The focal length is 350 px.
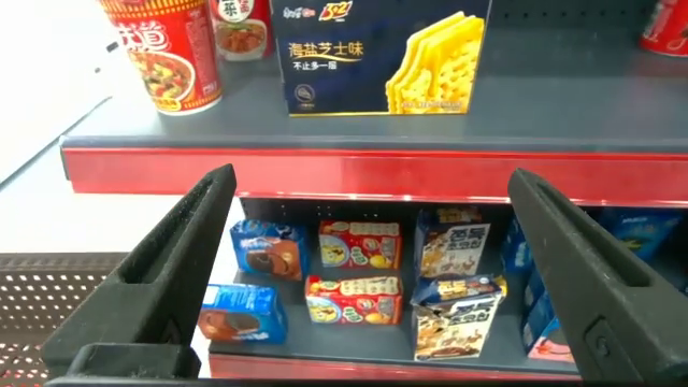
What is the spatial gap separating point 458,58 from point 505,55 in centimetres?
16.6

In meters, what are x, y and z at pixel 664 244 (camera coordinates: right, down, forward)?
(0.635, 0.093, 0.682)

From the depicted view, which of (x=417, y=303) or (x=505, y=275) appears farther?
(x=505, y=275)

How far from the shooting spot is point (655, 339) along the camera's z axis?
0.065m

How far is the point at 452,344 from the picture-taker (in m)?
0.518

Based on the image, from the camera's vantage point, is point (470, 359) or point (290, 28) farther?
point (470, 359)

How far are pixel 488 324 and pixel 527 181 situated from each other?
0.449 metres

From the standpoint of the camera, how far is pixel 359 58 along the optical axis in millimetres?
282

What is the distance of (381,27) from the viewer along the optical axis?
266mm

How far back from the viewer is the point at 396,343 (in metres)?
0.565

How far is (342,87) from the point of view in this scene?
0.299 meters

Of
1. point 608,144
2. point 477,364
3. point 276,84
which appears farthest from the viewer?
point 477,364

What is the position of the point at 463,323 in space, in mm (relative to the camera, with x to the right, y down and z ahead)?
(169, 175, 486)

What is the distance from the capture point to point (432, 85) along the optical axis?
295 mm

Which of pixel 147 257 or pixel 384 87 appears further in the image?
pixel 384 87

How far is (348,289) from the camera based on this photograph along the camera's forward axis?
1.798 ft

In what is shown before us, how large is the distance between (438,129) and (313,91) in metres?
0.111

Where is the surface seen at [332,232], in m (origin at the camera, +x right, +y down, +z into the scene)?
(-0.018, 0.061, 0.616)

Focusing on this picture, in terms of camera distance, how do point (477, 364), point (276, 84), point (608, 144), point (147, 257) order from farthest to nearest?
point (477, 364) → point (276, 84) → point (608, 144) → point (147, 257)

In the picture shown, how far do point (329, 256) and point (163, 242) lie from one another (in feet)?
1.873

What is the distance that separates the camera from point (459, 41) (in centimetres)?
27.1

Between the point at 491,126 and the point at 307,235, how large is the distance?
1.392 feet

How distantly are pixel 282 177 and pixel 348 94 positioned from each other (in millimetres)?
92
